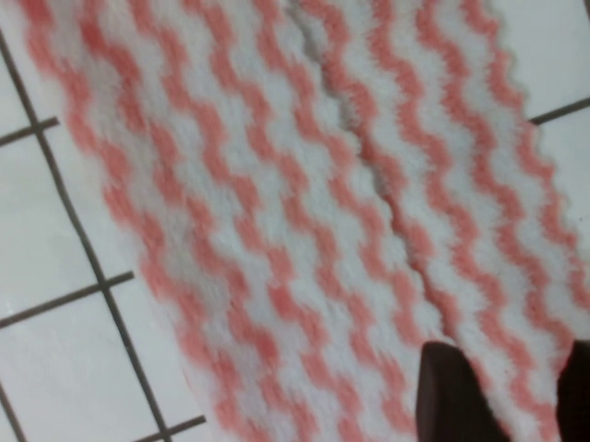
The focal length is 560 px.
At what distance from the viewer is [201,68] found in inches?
6.05

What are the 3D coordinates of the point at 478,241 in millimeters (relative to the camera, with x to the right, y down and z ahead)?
(55, 3, 166)

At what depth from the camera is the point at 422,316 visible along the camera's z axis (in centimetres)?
16.8

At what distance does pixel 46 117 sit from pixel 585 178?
15.3 cm

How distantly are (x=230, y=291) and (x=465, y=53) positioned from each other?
9.5 cm

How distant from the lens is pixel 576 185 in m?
0.165

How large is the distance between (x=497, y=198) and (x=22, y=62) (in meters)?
0.136

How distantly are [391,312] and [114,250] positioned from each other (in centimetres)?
8.2

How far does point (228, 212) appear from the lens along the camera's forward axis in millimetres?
159

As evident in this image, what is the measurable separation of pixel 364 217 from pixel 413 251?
0.059 ft

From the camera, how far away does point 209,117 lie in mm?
156

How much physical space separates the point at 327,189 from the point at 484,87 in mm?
53

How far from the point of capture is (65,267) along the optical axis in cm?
15.6

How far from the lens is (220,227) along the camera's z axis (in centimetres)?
16.0

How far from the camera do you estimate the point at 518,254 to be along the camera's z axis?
0.168 m

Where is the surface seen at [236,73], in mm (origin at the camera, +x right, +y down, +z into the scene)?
(-16, -44, 155)

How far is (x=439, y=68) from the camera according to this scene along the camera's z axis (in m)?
0.158

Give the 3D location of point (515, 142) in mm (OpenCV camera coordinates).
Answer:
(64, -26, 163)
